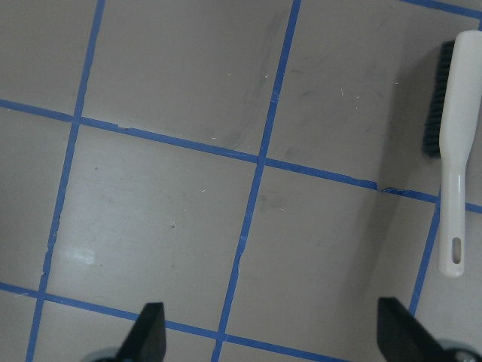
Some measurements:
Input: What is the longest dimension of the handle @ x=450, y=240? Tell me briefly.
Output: Looks like 121 millimetres.
